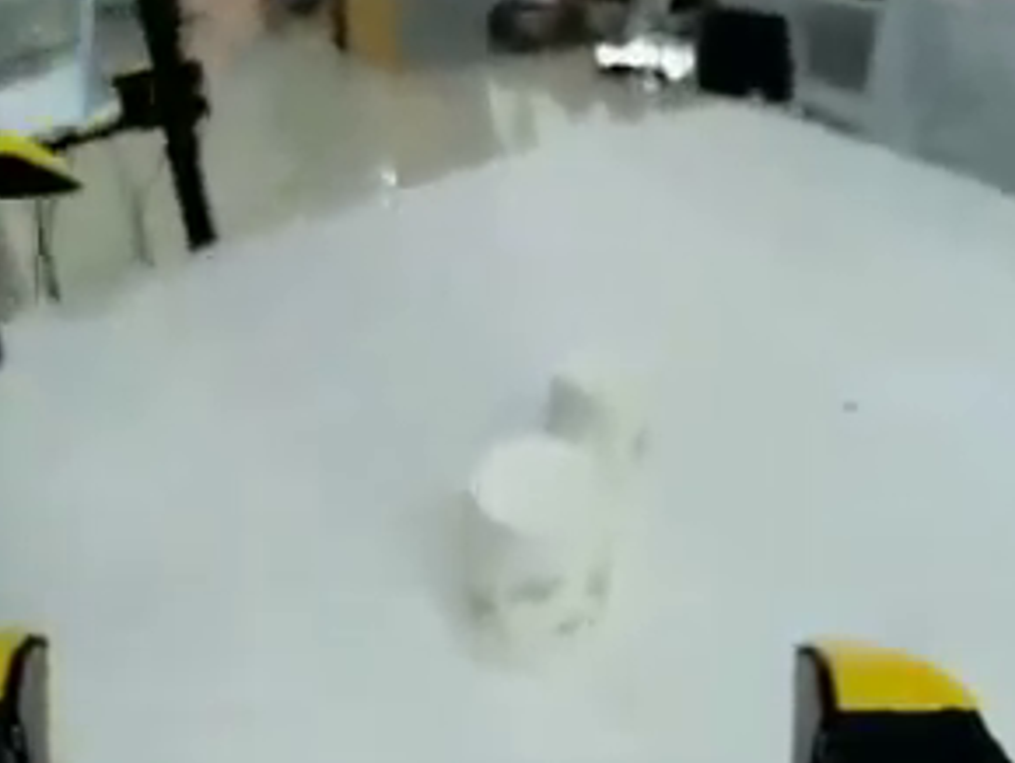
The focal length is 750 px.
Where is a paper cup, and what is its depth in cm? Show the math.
Position in the image: (533, 575)
Opposite edges: (468, 540), (608, 549)
Size in pixels = sqrt((608 - 468)**2 + (549 - 540)**2) = 140 px
Actual size ~ 5.0 cm
Distance from the camera = focal length * actual size / size in pixels = 750 * 5.0 / 140 = 26.8 cm
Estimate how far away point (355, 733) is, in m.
0.255
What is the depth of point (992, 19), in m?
0.686
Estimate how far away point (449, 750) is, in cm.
24.5
